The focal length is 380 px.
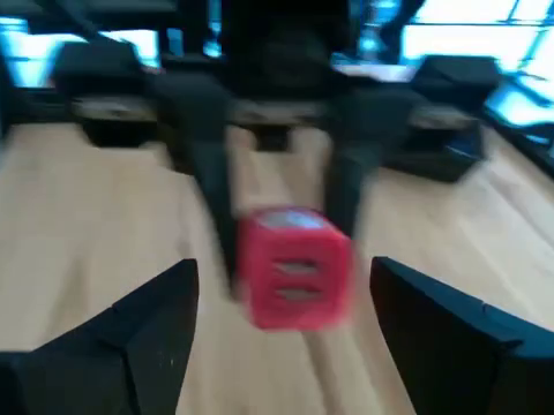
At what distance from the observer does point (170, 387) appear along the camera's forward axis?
0.258 ft

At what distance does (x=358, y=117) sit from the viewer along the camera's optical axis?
5.87 inches

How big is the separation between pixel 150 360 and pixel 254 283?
52 millimetres

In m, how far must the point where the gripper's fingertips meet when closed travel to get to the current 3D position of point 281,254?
0.008

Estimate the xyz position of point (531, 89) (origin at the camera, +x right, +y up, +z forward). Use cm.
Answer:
(185.5, 86.5, 281.5)

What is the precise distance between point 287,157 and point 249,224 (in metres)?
0.396

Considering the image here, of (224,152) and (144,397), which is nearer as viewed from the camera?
(144,397)

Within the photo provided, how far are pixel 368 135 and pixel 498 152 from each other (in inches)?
20.47

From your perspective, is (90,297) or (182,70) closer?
(182,70)

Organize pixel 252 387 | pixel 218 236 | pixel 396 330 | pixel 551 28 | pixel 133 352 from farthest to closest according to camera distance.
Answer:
pixel 551 28
pixel 252 387
pixel 218 236
pixel 396 330
pixel 133 352

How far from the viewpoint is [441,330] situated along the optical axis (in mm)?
75

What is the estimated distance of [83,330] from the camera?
0.063 m

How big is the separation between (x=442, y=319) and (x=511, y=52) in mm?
4152

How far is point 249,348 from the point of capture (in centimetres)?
31.0

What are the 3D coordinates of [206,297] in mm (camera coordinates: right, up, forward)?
(-65, -83, 341)

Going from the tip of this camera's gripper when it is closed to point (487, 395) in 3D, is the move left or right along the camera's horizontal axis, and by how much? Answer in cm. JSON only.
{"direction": "right", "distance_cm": 3.0}

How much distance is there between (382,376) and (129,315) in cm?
28.7

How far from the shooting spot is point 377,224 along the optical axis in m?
0.436

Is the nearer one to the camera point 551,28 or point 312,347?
point 312,347

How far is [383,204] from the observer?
1.520 feet

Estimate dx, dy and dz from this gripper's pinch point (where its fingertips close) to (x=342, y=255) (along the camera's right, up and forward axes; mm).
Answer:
(15, 4, 9)

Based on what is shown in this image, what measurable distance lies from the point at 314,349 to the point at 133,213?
240 millimetres

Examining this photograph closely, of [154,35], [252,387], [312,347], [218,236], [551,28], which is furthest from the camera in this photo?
[551,28]

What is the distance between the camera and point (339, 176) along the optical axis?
151mm

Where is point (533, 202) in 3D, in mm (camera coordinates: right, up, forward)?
(330, 7, 497)

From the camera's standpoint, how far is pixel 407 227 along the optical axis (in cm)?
43.8

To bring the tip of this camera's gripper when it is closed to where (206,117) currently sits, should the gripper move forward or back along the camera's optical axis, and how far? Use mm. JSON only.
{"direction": "forward", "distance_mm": 31}
